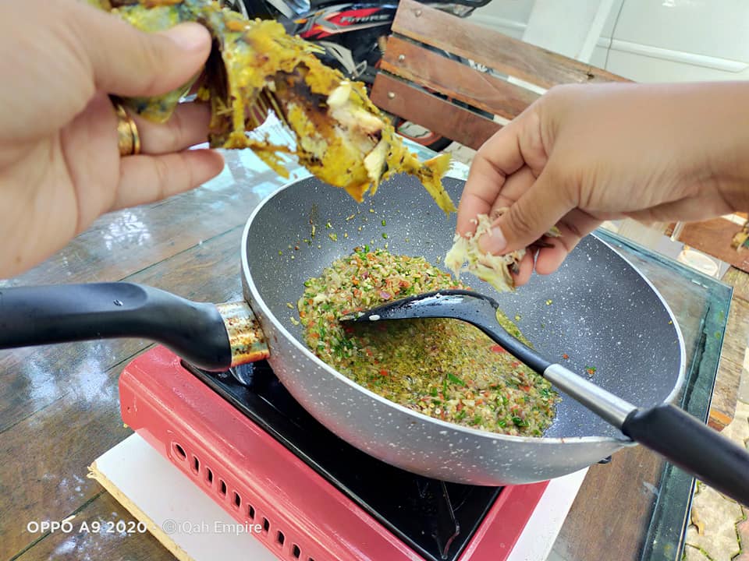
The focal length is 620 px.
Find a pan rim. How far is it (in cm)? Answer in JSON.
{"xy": [403, 410], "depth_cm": 37.3}
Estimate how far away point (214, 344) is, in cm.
42.0
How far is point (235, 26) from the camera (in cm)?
39.8
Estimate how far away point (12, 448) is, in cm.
47.8
